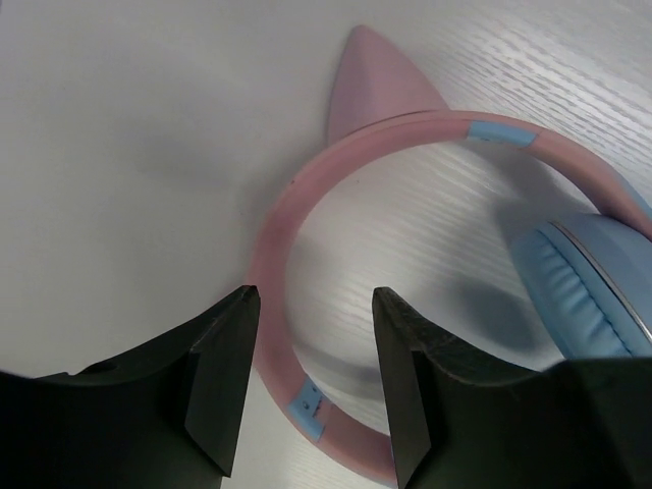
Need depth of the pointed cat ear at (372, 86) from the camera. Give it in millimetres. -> Somewhere near 170 mm.
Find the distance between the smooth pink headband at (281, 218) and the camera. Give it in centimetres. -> 17.7 cm or so.
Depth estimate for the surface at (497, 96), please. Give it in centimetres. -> The depth is 16.8 cm.
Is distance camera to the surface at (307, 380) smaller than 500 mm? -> Yes
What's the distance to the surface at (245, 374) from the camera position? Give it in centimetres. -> I'd estimate 13.2 cm.
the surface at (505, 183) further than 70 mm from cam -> Yes
